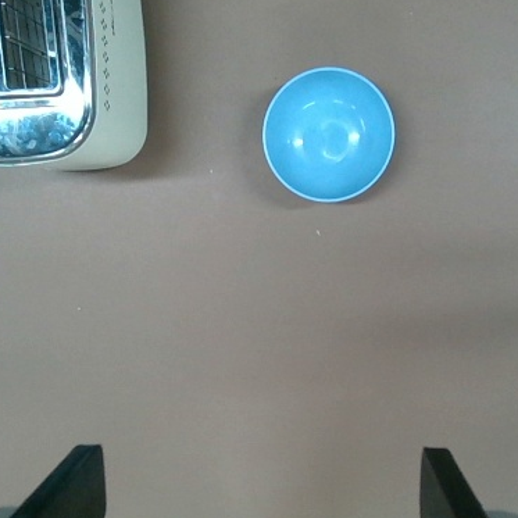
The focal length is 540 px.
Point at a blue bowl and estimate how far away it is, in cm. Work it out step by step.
Location: (329, 132)
Opposite edges: (281, 181), (376, 87)
Apparent span = sqrt((376 - 281)**2 + (181 - 87)**2) = 134 px
Real span ~ 13.9 cm
Depth = focal length * real span / apparent span = 540 * 13.9 / 134 = 56.0 cm
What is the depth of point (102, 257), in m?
0.62
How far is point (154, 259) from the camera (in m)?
0.62
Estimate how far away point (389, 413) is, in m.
0.65
